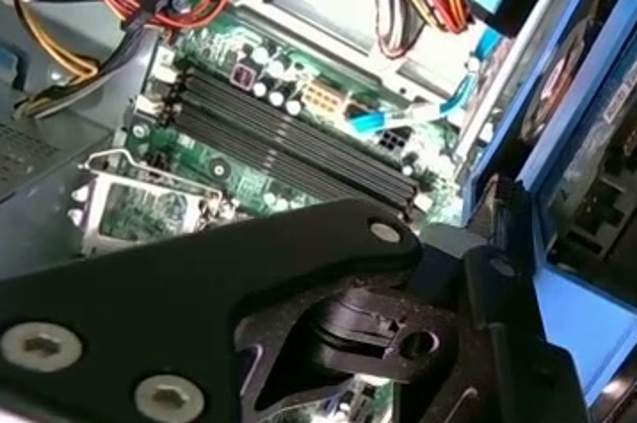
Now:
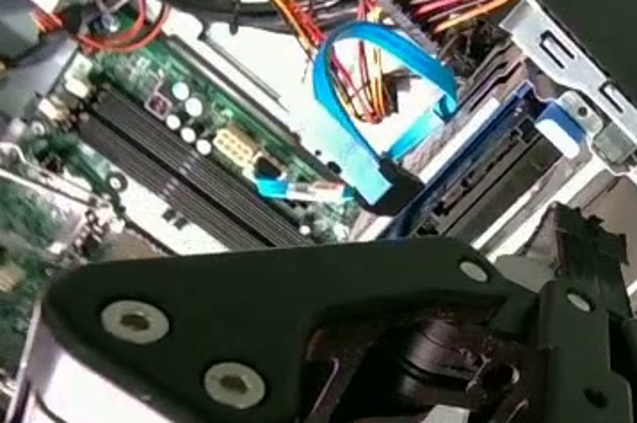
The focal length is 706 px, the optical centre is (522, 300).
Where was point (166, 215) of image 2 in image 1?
[272, 190]
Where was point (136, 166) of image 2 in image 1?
[234, 145]
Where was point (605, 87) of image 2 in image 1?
out of view
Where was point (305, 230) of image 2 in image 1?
[405, 168]
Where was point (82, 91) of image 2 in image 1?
[171, 77]
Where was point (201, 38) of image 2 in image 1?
[269, 0]
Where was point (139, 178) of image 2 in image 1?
[240, 158]
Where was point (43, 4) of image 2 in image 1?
out of view
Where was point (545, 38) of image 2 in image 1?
out of view
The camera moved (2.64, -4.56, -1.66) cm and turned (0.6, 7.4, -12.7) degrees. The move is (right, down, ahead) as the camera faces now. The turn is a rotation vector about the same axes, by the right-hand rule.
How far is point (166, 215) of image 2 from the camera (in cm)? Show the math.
In image 1: (272, 190)
Lens distortion: small
Corrected for the turn = (272, 190) rotated by (-0.6, -7.4, 12.7) degrees = (197, 126)
Parallax in y = 126 - 215 = -89 px
Pixels from centre = 126 - 300 = -174 px
Depth = (focal length · move down - pixels from centre · move ahead) / parallax = (706 · (-4.56) - (-174) · (-1.66)) / (-89) = (-3219.36 - 288.84) / (-89) = -3508.2 / (-89) = 39.4 cm
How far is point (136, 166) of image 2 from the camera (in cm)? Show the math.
In image 1: (234, 145)
Lens distortion: small
Corrected for the turn = (234, 145) rotated by (-0.6, -7.4, 12.7) degrees = (167, 70)
Parallax in y = 70 - 166 = -96 px
Pixels from centre = 70 - 300 = -230 px
Depth = (focal length · move down - pixels from centre · move ahead) / parallax = (706 · (-4.56) - (-230) · (-1.66)) / (-96) = (-3219.36 - 381.8) / (-96) = -3601.16 / (-96) = 37.5 cm
